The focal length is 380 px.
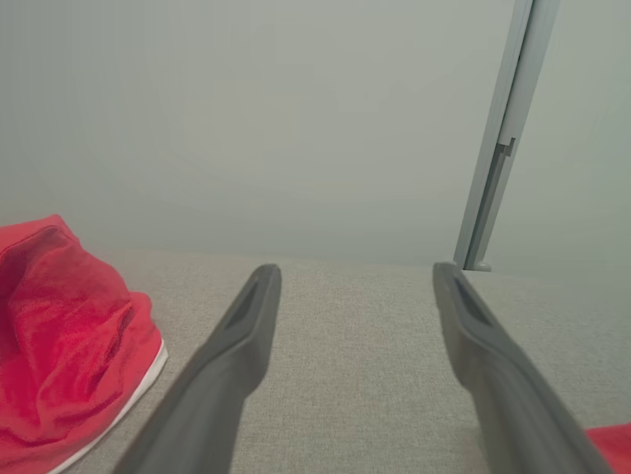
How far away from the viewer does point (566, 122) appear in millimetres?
656

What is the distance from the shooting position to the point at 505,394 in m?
0.063

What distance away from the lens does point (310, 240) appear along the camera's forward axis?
0.736 metres

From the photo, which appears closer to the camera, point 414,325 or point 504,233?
point 414,325

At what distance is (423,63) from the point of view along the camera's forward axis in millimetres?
623

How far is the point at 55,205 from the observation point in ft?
2.309

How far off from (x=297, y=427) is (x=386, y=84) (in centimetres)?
56.0

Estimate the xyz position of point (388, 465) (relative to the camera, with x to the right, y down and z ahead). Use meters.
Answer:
(0.042, 0.133, 0.212)

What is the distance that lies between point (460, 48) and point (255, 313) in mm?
673

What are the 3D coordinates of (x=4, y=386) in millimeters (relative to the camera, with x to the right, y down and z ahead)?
(-184, 89, 240)

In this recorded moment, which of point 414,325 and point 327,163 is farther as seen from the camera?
point 327,163

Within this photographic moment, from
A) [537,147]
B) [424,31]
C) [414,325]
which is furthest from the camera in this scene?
[537,147]

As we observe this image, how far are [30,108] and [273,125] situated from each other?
37.3cm

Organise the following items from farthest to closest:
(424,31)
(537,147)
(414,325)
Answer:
(537,147), (424,31), (414,325)

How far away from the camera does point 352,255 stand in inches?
29.38

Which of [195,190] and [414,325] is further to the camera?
[195,190]

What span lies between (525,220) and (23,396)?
2.576 feet

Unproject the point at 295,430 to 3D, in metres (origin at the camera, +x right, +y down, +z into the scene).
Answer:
(-0.012, 0.119, 0.233)

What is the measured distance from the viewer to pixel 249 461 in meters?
0.215

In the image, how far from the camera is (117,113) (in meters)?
0.645

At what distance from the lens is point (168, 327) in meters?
0.324

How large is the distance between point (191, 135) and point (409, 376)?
54.3cm

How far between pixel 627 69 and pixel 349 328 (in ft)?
2.326
